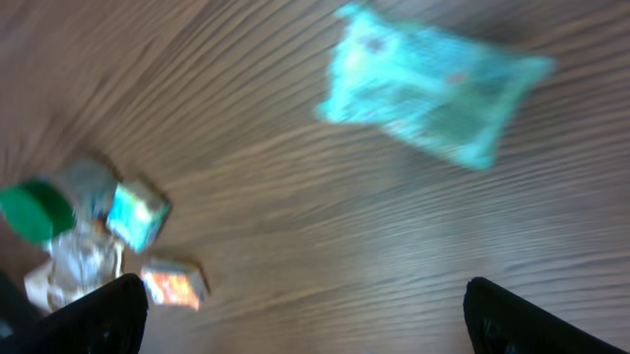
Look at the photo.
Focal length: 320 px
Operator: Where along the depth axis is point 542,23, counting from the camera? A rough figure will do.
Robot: About 18 centimeters.
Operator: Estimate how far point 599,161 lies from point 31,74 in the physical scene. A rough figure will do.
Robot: About 52 centimeters.
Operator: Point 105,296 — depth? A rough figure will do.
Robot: About 8 centimeters.
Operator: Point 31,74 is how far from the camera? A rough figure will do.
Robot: About 34 centimeters.
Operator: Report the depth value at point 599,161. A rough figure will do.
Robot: About 20 centimeters.
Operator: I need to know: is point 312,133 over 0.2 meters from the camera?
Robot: Yep.
